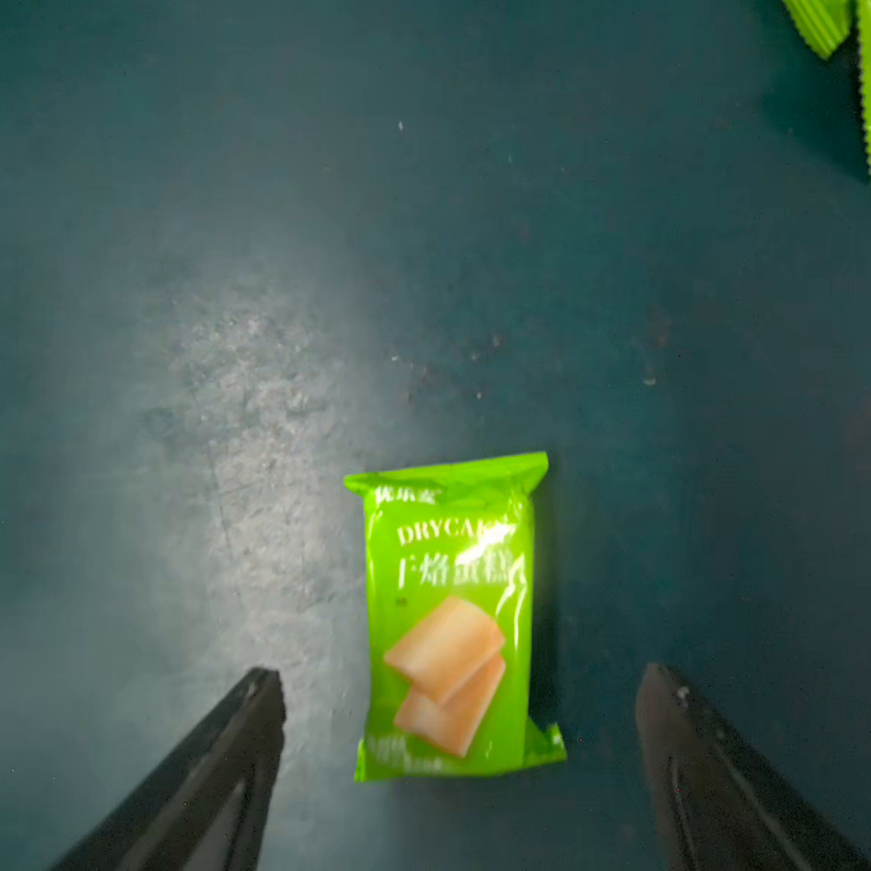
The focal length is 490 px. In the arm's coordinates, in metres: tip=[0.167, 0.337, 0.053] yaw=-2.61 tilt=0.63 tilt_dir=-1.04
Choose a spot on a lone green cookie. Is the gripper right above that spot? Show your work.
Lone green cookie: pixel (454, 619)
Spot straight below the gripper: (447, 671)
Error right in the image ≈ 0.002 m
Error up in the image ≈ 0.011 m
Image right, in the arm's axes = (cos(yaw), sin(yaw)) = (cos(-2.61), sin(-2.61)) = (-0.862, -0.507)
Image up, in the arm's axes = (-sin(yaw), cos(yaw)) = (0.507, -0.862)
Move = error right * image right + error up * image up = 0.002 * (-0.862, -0.507) + 0.011 * (0.507, -0.862) = (0.004, -0.010) m
Target = tip + move = (0.167, 0.337) + (0.004, -0.010) = (0.171, 0.327) m
Distance to move = sqrt(0.004^2 + (-0.010)^2) = 0.011 m
Lined up (within 0.02 m)? 0.011 < 0.02, so yes
